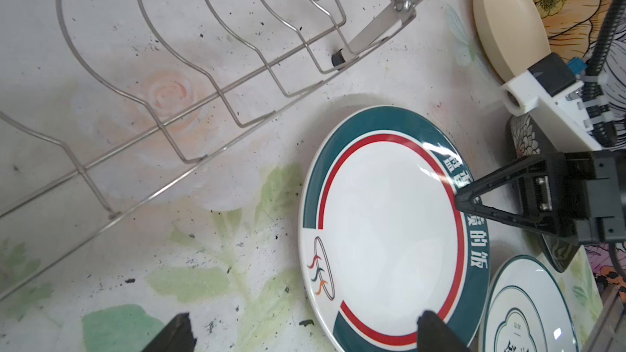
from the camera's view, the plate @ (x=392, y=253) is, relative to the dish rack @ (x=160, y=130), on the right.
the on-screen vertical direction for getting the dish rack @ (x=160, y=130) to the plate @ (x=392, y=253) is down
